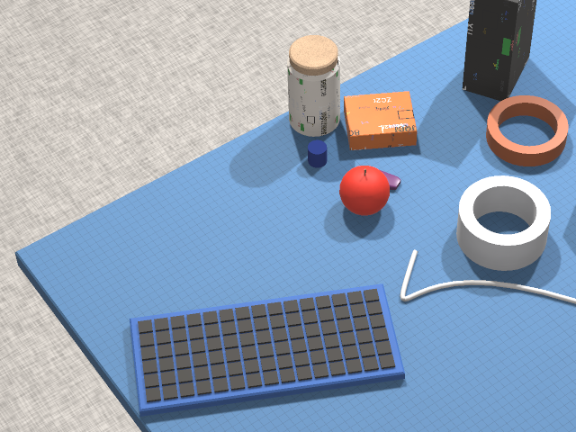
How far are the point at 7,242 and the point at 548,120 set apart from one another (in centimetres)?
126.7

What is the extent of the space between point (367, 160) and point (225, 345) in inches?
13.50

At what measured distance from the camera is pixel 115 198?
9.764 ft

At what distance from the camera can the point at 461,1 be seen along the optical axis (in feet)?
10.863

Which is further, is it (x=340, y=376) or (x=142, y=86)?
(x=142, y=86)

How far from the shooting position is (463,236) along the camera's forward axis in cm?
185.5

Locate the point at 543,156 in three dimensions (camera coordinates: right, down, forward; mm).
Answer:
(321, -75, 1947)

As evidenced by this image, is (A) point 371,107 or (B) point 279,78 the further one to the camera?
(B) point 279,78

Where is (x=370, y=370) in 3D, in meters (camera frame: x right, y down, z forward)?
(0.093, 0.174, 1.748)

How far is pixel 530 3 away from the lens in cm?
197.0

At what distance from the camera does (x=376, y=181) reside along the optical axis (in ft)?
6.161

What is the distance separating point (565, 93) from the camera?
6.695ft

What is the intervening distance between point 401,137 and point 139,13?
145.2 cm

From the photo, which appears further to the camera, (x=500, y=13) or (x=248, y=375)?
(x=500, y=13)

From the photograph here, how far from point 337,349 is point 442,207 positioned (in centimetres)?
26.2

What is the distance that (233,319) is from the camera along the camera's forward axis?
179.6cm

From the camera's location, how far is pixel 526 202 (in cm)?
187.9
